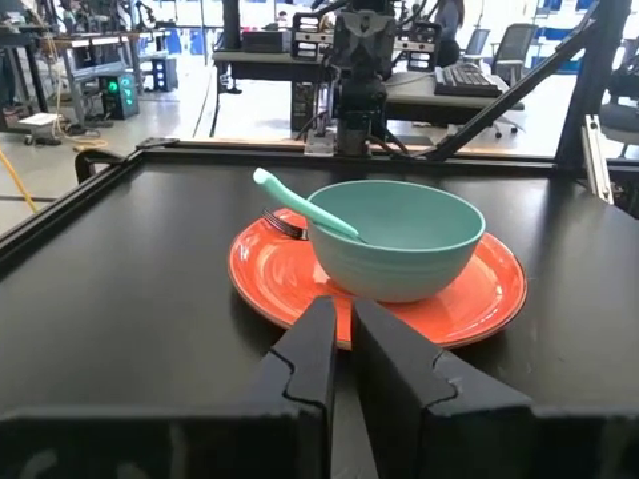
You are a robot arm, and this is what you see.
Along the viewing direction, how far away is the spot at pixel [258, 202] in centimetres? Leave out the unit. 57.4
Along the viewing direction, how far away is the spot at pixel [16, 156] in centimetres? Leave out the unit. 311.7
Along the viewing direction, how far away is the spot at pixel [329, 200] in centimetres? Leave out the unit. 40.3
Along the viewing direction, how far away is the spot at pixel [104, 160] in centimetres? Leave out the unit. 64.9
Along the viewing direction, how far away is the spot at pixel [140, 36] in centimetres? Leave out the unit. 445.3
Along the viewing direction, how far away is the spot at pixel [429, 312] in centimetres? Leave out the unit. 34.7
